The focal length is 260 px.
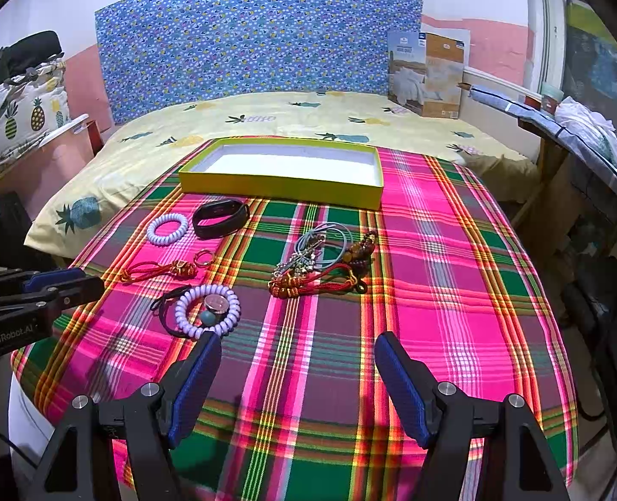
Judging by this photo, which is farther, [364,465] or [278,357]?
[278,357]

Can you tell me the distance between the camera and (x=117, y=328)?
0.178 metres

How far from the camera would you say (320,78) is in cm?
133.9

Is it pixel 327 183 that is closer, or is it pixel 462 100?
pixel 327 183

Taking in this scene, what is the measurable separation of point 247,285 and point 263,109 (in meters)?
1.123

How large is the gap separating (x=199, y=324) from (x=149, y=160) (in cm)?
66.6

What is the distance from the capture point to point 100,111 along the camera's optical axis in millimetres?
1009

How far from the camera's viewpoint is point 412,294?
22.2 cm

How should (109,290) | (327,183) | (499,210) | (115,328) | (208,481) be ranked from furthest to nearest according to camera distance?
(499,210) > (327,183) > (109,290) > (115,328) > (208,481)

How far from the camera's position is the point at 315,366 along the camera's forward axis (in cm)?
17.0

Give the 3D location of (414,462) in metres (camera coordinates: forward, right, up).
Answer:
(0.115, 0.070, -0.131)

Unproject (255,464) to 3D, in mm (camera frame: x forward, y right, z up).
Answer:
(115, -30, -126)

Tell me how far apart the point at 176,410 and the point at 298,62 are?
5.397ft

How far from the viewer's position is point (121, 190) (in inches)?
21.05

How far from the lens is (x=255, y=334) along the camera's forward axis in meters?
0.188

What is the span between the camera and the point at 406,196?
0.355m

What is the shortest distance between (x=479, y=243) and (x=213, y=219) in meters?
0.331

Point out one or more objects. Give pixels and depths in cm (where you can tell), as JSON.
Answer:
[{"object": "pineapple-print bedsheet", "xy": [255, 115], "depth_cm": 99.5}, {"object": "blue patterned headboard", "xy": [255, 38]}, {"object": "lilac coil bracelet", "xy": [208, 310]}]
